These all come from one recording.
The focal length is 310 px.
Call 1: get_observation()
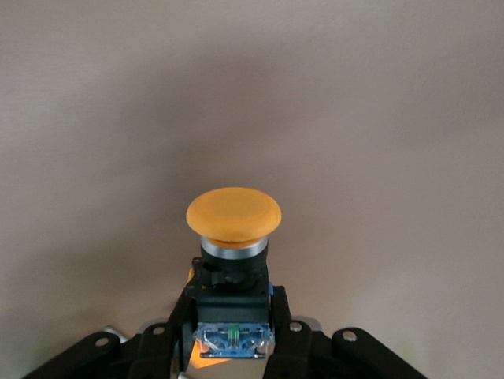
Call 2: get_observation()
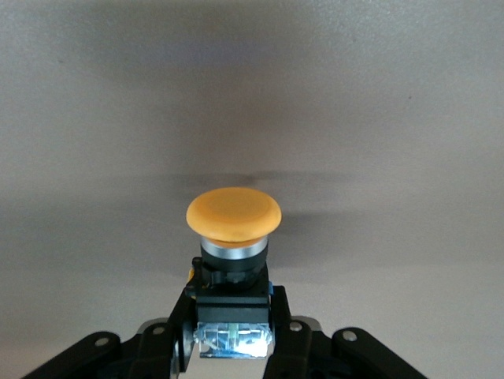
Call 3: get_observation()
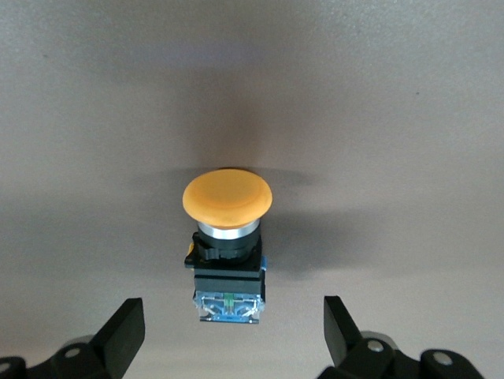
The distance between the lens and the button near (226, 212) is 131 mm.
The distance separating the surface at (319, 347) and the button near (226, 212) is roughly 148 mm.
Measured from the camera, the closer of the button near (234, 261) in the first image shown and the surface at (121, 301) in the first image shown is the button near (234, 261) in the first image shown.
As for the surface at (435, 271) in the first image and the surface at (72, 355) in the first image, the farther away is the surface at (435, 271) in the first image.
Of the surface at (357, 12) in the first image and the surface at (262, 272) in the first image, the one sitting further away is the surface at (357, 12) in the first image.
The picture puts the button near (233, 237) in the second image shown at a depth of 120 mm.
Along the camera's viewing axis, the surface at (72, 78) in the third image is 129 mm out.
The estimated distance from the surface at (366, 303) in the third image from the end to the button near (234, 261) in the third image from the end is 387 mm.
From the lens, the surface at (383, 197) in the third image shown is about 155 mm away.
